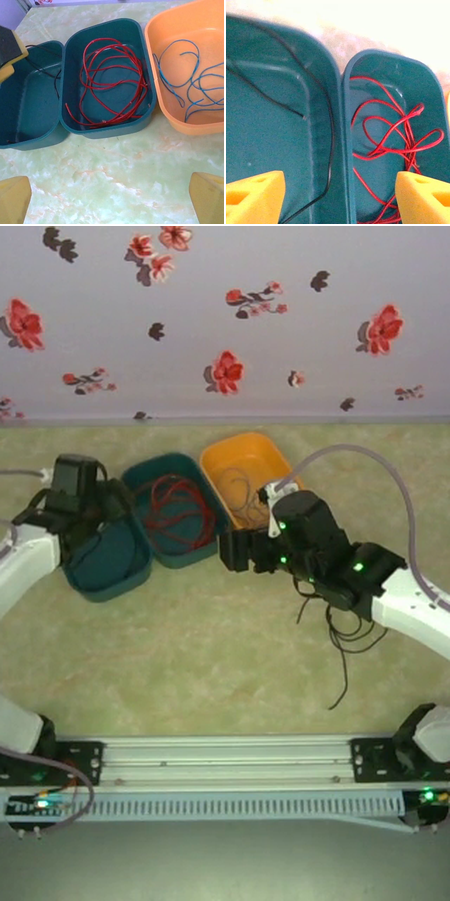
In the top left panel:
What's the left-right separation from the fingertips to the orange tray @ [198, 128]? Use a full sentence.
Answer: Centering the tool tip on the orange tray @ [198, 128] calls for a sideways translation of 5 in to the right.
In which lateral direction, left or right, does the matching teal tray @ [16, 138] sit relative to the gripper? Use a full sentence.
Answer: Relative to the end effector, the matching teal tray @ [16, 138] falls on the left.
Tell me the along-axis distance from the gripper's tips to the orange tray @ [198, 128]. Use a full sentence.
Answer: The approach depth from the fingertips to the orange tray @ [198, 128] is about 5 in.
